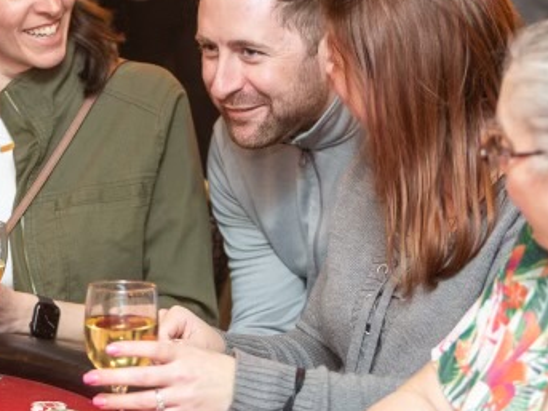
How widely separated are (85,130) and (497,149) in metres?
1.49

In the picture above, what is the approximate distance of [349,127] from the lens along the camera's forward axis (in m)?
3.20

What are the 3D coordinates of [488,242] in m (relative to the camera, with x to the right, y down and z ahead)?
(0.30, 0.05, 2.64)

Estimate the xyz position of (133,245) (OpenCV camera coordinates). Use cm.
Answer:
(-26, 7, 346)

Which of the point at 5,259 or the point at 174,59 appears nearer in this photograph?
the point at 5,259

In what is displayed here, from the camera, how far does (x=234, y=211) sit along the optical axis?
343 centimetres

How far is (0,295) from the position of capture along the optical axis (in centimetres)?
305

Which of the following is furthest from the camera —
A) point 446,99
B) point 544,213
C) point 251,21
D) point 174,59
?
point 174,59

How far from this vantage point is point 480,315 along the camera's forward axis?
230 centimetres

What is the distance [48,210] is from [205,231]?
0.31 metres

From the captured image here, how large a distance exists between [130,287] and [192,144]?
4.06 ft

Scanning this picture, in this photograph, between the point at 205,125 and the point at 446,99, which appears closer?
the point at 446,99

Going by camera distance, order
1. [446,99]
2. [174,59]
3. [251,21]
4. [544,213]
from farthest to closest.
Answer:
[174,59] > [251,21] > [446,99] > [544,213]

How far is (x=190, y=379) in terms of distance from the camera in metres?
2.39

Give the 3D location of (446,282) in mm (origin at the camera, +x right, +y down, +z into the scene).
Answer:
(244, 109, 2679)

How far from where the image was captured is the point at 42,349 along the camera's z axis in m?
2.84

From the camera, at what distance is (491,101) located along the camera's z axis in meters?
2.65

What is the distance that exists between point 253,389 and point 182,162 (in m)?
1.13

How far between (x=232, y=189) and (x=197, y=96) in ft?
8.53

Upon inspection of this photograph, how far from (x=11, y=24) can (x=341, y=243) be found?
0.90 metres

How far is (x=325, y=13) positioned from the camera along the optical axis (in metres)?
2.75

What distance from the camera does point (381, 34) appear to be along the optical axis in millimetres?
2616
